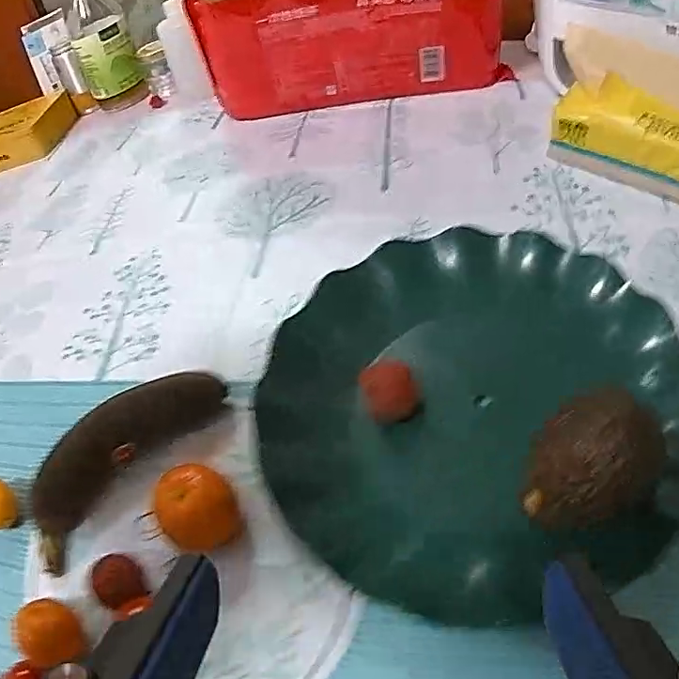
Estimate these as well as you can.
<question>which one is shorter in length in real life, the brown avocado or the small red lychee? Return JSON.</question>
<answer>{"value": "small red lychee"}</answer>
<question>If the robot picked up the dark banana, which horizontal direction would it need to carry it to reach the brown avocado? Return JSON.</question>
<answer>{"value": "right"}</answer>
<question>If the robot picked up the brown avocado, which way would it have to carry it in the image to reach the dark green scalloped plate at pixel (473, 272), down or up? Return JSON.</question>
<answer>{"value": "up"}</answer>
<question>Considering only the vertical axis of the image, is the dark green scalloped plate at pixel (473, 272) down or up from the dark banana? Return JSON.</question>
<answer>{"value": "up"}</answer>
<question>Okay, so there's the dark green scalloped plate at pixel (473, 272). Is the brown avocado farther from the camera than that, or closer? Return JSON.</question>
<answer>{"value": "closer"}</answer>
